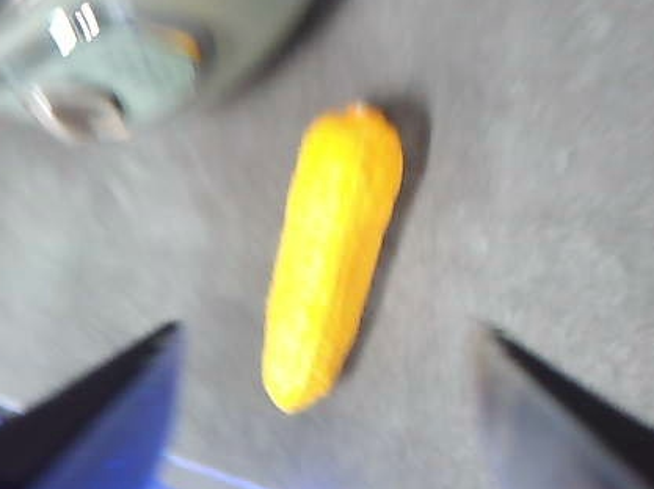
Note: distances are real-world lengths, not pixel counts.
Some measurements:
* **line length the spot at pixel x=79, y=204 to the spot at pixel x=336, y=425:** 0.21 m
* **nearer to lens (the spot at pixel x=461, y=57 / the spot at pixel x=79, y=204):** The spot at pixel x=461, y=57
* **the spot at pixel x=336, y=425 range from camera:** 0.32 m
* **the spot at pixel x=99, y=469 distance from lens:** 0.09 m
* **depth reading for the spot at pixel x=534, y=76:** 0.28 m
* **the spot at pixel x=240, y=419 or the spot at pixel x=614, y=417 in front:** The spot at pixel x=614, y=417
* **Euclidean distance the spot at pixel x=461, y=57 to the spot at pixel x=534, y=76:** 0.03 m
